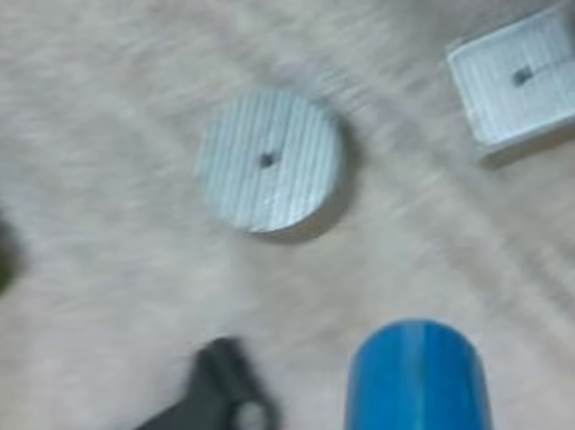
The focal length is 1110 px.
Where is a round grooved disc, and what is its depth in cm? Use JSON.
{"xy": [271, 152], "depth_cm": 37.3}
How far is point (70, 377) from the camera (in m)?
0.40
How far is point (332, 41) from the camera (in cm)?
40.5
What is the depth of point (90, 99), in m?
0.42
